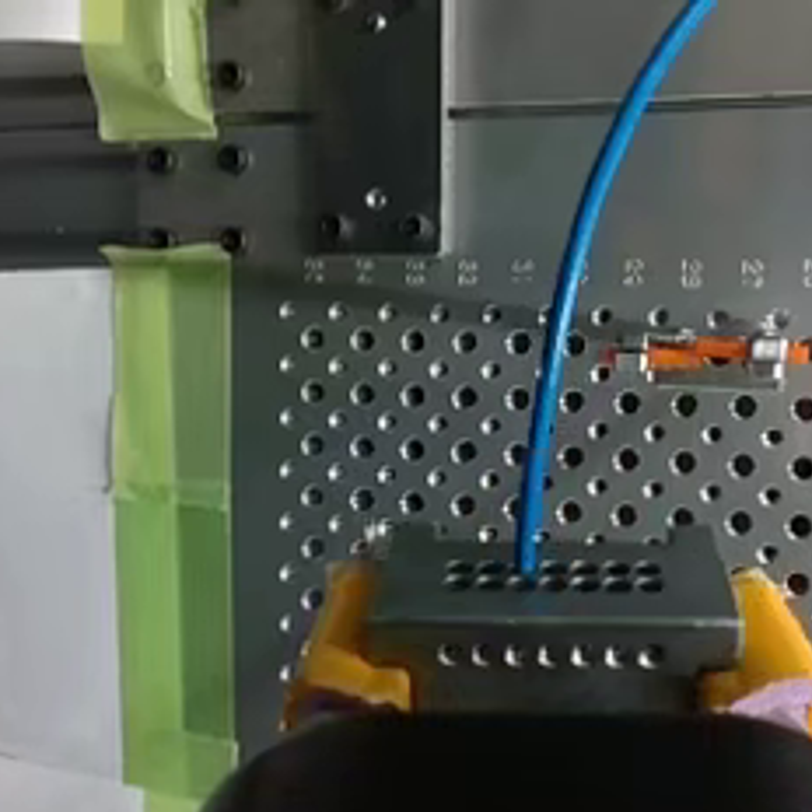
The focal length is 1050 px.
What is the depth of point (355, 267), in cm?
38.6
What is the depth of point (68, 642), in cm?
43.3
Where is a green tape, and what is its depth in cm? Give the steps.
Position in the image: (173, 285)
Edge pixels: (167, 254), (182, 796)
Size in the image = sqrt((182 - 167)^2 + (796 - 254)^2) = 542 px
Actual size ≈ 21.6 cm
Distance from the camera = focal length * actual size / size in the image = 1050 * 21.6 / 542 = 41.8 cm
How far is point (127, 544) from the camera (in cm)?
42.1
